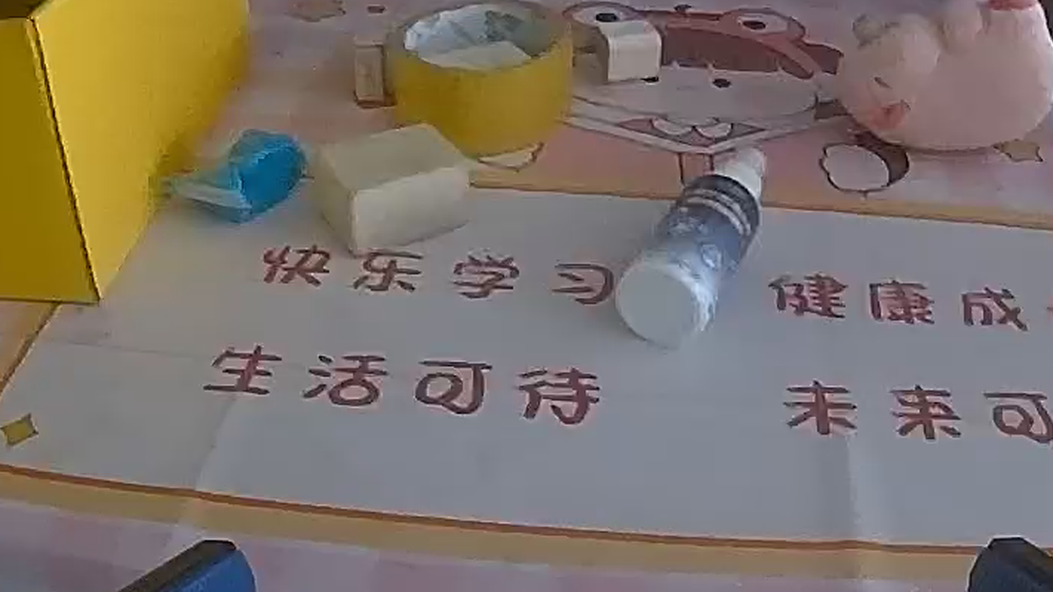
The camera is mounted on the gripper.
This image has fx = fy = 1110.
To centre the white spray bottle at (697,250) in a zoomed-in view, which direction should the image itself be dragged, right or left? Left
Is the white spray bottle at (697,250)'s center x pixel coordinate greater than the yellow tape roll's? Yes
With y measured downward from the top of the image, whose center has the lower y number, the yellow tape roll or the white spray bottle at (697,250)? The yellow tape roll
